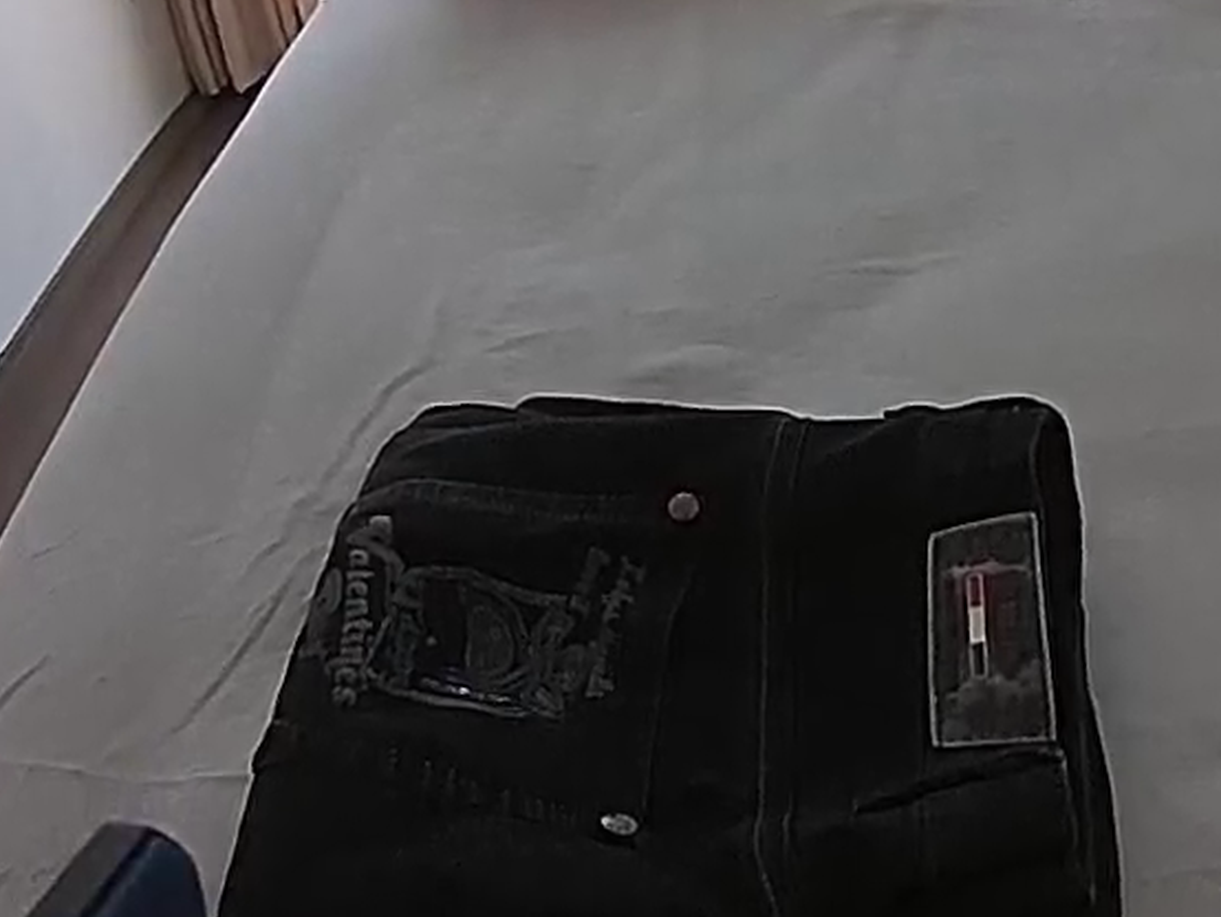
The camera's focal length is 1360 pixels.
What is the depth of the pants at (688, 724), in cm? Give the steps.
Physical size ≈ 23.3 cm
Edge pixels: (271, 722), (1101, 726)
Apparent size = √((1101 - 271)² + (726 - 722)²) = 830 px
Distance from the camera = focal length · physical size / apparent size = 1360 · 23.3 / 830 = 38.2 cm
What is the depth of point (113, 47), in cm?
213.9
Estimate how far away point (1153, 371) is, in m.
0.540
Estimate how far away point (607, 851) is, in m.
0.337
